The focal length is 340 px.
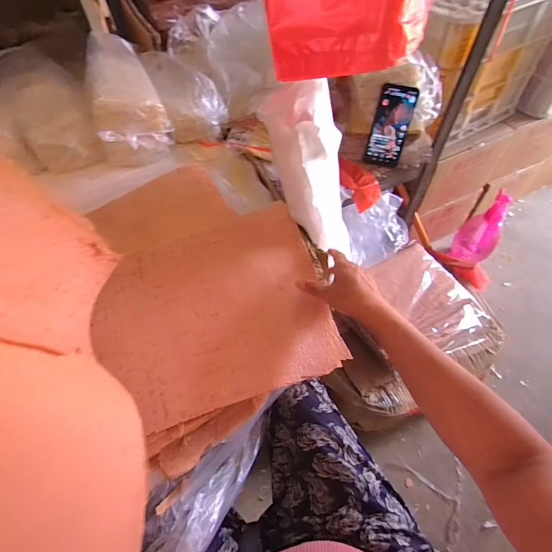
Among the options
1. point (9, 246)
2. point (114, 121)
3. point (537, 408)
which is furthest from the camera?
point (537, 408)

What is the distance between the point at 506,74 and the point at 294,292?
88.1cm

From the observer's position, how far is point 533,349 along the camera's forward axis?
1.15m

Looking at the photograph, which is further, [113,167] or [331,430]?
[113,167]

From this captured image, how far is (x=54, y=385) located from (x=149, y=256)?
0.877ft

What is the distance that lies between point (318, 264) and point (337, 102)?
547 millimetres

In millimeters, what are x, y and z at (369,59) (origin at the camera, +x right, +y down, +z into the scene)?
(80, -187, 293)

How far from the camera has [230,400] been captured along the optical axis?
0.43 metres

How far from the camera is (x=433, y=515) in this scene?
32.64 inches

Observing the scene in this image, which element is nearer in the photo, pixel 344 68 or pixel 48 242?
pixel 344 68

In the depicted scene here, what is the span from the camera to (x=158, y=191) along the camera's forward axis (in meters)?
0.58

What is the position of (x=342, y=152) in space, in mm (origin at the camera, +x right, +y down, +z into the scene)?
(153, -286, 786)

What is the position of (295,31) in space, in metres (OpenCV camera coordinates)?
(0.018, -0.230, 0.318)

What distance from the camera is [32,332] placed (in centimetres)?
32.0

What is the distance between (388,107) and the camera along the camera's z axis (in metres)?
0.69

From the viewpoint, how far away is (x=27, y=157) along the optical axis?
2.163ft

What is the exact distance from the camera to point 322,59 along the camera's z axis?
12.41 inches

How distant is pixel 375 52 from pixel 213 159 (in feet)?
1.64

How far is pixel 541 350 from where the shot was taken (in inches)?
44.78

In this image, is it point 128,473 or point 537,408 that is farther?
point 537,408

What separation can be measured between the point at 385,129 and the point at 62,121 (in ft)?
2.17

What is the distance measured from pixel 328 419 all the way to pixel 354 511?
122mm

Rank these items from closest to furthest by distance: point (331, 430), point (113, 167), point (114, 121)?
point (331, 430), point (114, 121), point (113, 167)
